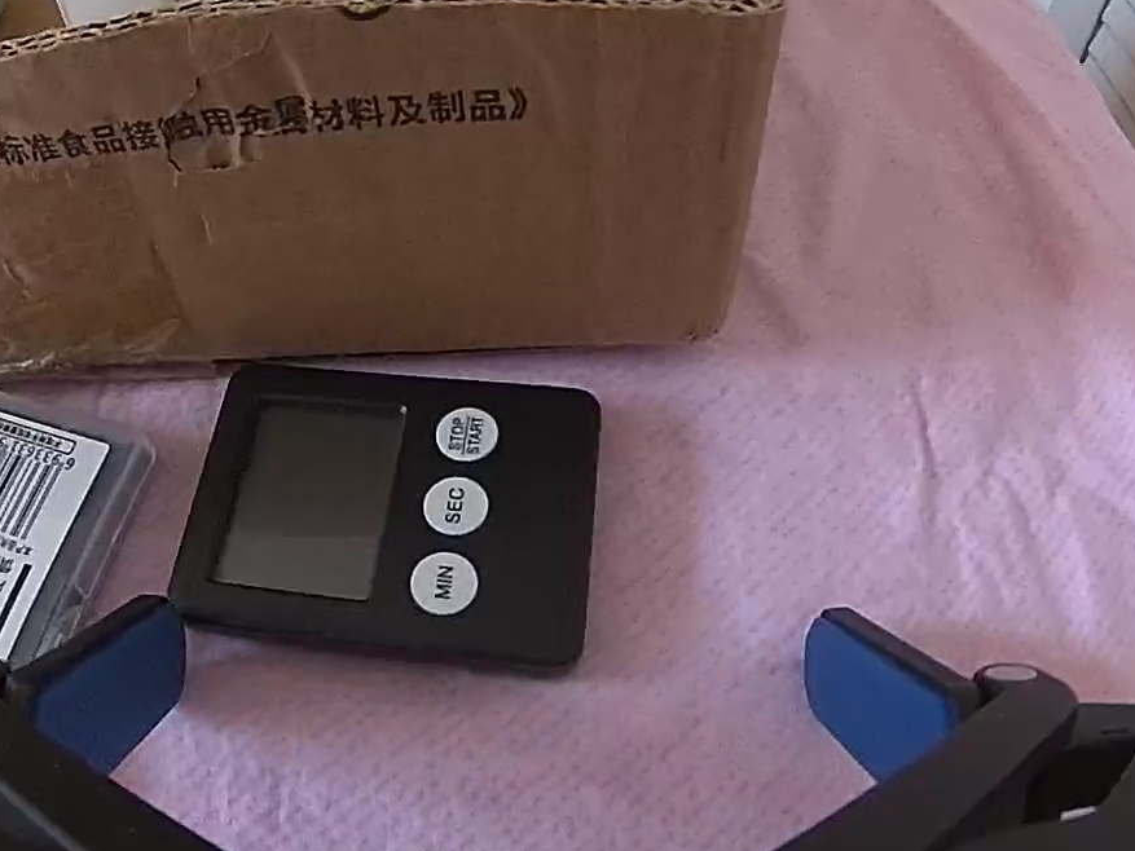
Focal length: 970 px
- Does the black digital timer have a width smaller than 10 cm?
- Yes
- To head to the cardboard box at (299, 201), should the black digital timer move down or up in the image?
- Up
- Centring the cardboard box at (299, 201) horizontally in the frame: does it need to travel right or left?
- Right
